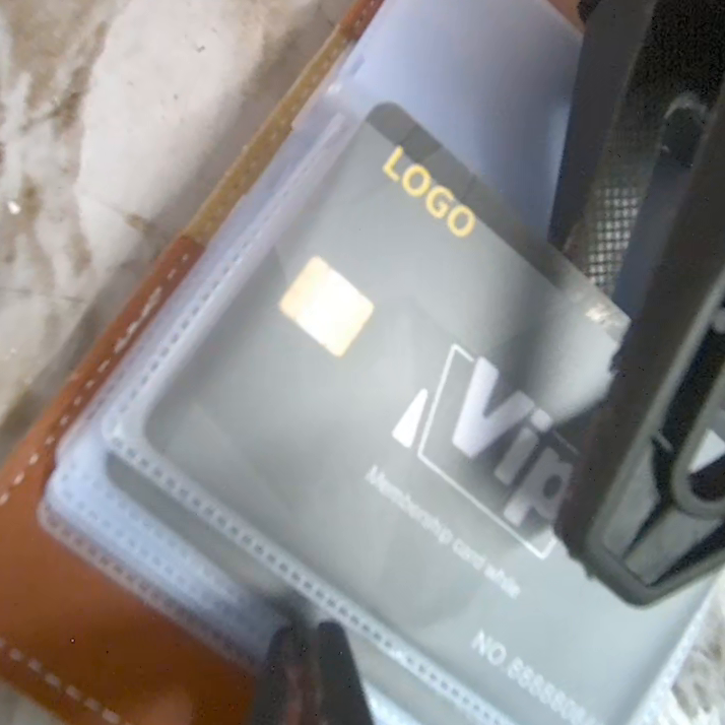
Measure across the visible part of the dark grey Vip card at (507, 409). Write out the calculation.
Actual size ~ 5.4 cm
Opposite edges: (353, 603), (600, 294)
Size in the image = sqrt((600 - 353)**2 + (603 - 294)**2) = 396 px
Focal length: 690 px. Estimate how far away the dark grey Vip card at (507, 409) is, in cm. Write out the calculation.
Depth = focal length * actual size / size in the image = 690 * 5.4 / 396 = 9.4 cm
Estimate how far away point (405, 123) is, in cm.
9.5
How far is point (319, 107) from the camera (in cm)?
12.0
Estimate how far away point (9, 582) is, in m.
0.088
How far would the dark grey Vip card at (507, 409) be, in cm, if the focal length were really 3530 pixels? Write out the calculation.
Depth = focal length * actual size / size in the image = 3530 * 5.4 / 396 = 48.1 cm
